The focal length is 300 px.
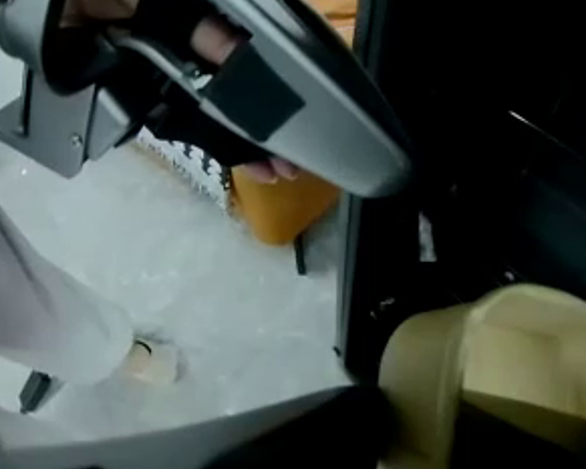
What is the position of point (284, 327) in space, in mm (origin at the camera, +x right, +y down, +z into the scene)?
(-25, 227, 749)

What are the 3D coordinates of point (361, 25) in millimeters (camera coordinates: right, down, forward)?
(36, -137, 172)

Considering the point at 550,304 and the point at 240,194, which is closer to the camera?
the point at 550,304

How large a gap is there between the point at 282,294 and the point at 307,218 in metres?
0.219

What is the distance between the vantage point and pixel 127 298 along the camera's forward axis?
88.3 centimetres

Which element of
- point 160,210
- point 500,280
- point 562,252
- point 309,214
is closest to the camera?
point 562,252

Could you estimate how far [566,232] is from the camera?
0.322m

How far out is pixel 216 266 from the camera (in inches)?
35.26

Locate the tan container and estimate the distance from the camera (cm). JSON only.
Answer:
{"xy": [550, 347], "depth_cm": 10.3}

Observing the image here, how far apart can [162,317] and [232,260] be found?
0.245 metres

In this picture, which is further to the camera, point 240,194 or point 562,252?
point 240,194

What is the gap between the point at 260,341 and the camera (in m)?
0.739

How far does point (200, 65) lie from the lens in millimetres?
82

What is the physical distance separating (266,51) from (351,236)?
0.259 meters

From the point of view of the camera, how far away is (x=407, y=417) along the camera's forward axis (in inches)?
3.43

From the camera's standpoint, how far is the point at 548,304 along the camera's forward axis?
0.088 meters

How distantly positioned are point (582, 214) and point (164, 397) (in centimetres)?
91.9

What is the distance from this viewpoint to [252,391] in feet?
2.199
